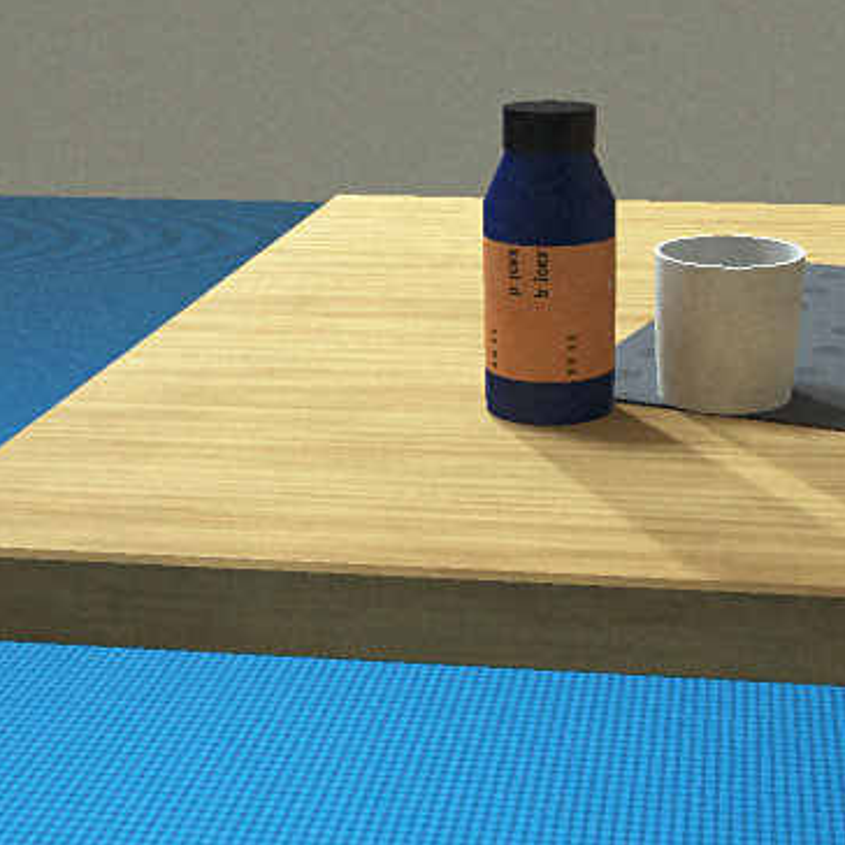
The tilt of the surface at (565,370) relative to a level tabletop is 90°.
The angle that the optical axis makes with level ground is 19°.
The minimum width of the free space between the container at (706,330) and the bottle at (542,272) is 1.5 centimetres.
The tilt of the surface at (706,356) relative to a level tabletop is 87°.
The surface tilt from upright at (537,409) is 0°.
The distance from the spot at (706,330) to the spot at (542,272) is 6.0 centimetres.
